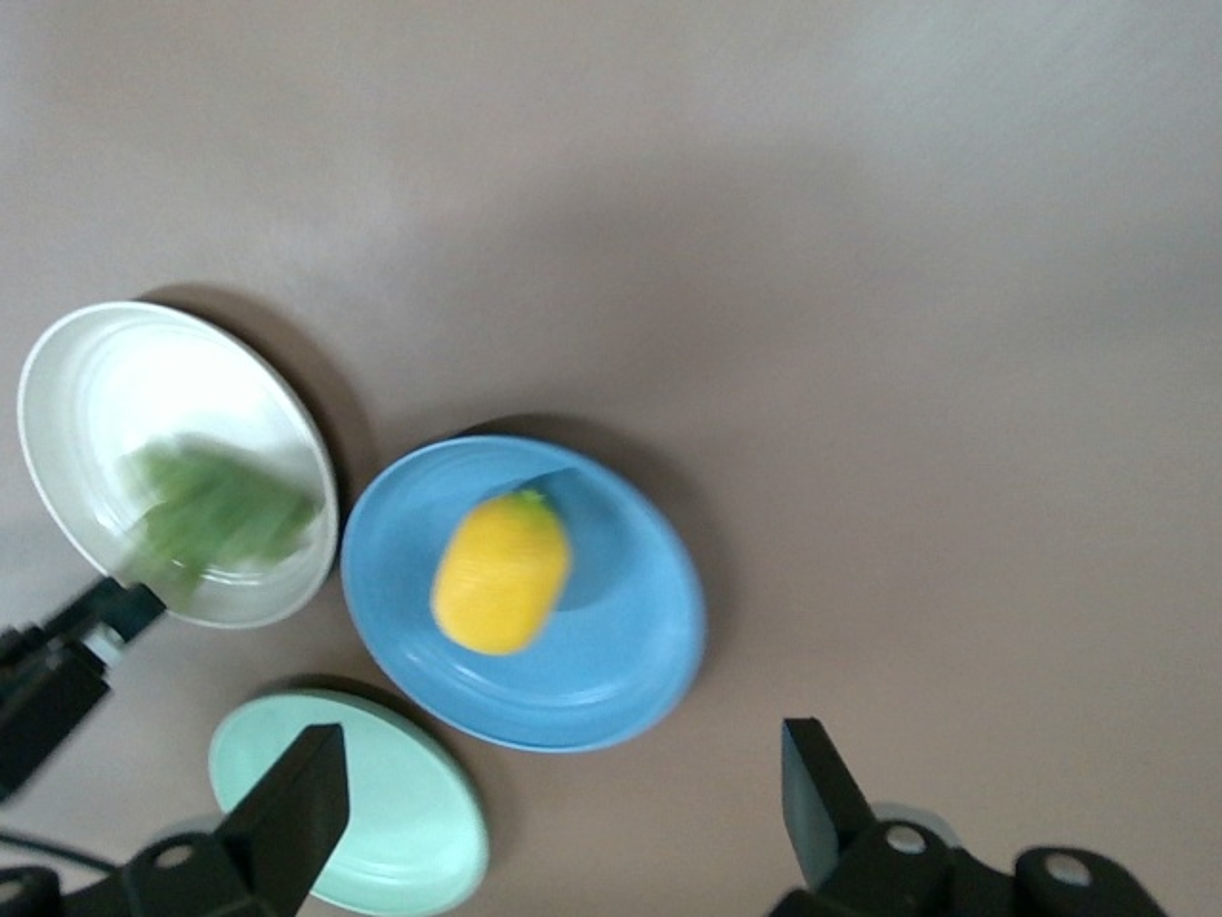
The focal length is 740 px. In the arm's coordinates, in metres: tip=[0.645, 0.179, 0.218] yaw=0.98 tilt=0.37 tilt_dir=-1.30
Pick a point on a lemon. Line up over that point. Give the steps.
Lemon: at (501, 575)
Going straight down, the gripper lands at: (698, 412)
Offset right in the picture ≈ -0.078 m
Offset up in the picture ≈ -0.058 m
Picture right, in the arm's axes = (cos(yaw), sin(yaw)) = (cos(0.98), sin(0.98)) = (0.557, 0.830)
Picture up, in the arm's axes = (-sin(yaw), cos(yaw)) = (-0.830, 0.557)
Move = offset right × picture right + offset up × picture up = -0.078 × (0.557, 0.830) + (-0.058) × (-0.830, 0.557) = (0.005, -0.097) m
New position = tip + move = (0.645, 0.179) + (0.005, -0.097) = (0.650, 0.082) m
Distance to move = √(0.005² + (-0.097)²) = 0.097 m
Lined up to begin with (within 0.02 m)? 0.097 ≥ 0.02, so no
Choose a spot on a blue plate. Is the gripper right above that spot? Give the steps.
Blue plate: at (611, 633)
Going straight down, the gripper lands at: (698, 412)
Offset right in the picture ≈ -0.043 m
Offset up in the picture ≈ -0.129 m
Picture right, in the arm's axes = (cos(yaw), sin(yaw)) = (cos(0.98), sin(0.98)) = (0.557, 0.830)
Picture up, in the arm's axes = (-sin(yaw), cos(yaw)) = (-0.830, 0.557)
Move = offset right × picture right + offset up × picture up = -0.043 × (0.557, 0.830) + (-0.129) × (-0.830, 0.557) = (0.083, -0.108) m
New position = tip + move = (0.645, 0.179) + (0.083, -0.108) = (0.728, 0.071) m
Distance to move = √(0.083² + (-0.108)²) = 0.136 m
Lined up (within 0.02 m)? 0.136 ≥ 0.02, so no
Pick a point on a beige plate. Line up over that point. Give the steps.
Beige plate: at (115, 383)
Going straight down, the gripper lands at: (698, 412)
Offset right in the picture ≈ -0.335 m
Offset up in the picture ≈ 0.000 m
Picture right, in the arm's axes = (cos(yaw), sin(yaw)) = (cos(0.98), sin(0.98)) = (0.557, 0.830)
Picture up, in the arm's axes = (-sin(yaw), cos(yaw)) = (-0.830, 0.557)
Move = offset right × picture right + offset up × picture up = -0.335 × (0.557, 0.830) + 0.000 × (-0.830, 0.557) = (-0.187, -0.278) m
New position = tip + move = (0.645, 0.179) + (-0.187, -0.278) = (0.458, -0.099) m
Distance to move = √((-0.187)² + (-0.278)²) = 0.335 m
Lined up to begin with (within 0.02 m)? 0.335 ≥ 0.02, so no
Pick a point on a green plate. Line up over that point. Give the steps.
Green plate: at (384, 824)
Going straight down, the gripper lands at: (698, 412)
Offset right in the picture ≈ -0.208 m
Offset up in the picture ≈ -0.313 m
Picture right, in the arm's axes = (cos(yaw), sin(yaw)) = (cos(0.98), sin(0.98)) = (0.557, 0.830)
Picture up, in the arm's axes = (-sin(yaw), cos(yaw)) = (-0.830, 0.557)
Move = offset right × picture right + offset up × picture up = -0.208 × (0.557, 0.830) + (-0.313) × (-0.830, 0.557) = (0.144, -0.347) m
New position = tip + move = (0.645, 0.179) + (0.144, -0.347) = (0.789, -0.168) m
Distance to move = √(0.144² + (-0.347)²) = 0.376 m
Lined up to begin with (within 0.02 m)? 0.376 ≥ 0.02, so no
